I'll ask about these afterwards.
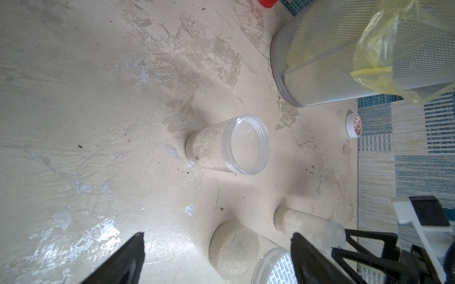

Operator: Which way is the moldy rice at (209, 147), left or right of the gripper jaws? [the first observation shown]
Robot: left
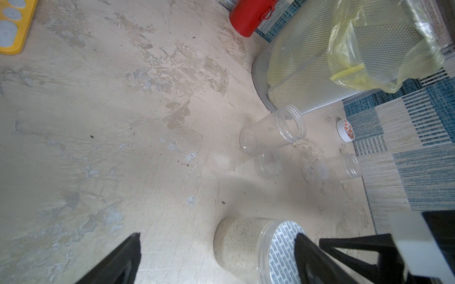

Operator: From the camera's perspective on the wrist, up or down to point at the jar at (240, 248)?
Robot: down
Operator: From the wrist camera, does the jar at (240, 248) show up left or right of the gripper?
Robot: right
